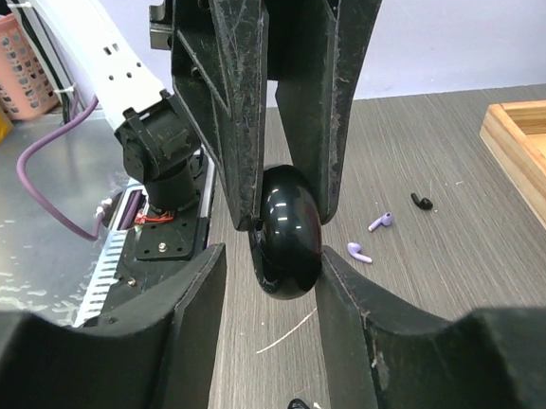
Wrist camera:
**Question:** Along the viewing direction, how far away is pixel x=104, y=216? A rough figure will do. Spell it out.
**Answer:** fifty-one centimetres

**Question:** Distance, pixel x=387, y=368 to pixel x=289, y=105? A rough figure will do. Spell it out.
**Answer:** twelve centimetres

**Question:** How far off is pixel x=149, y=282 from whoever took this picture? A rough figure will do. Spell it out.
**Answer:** forty-two centimetres

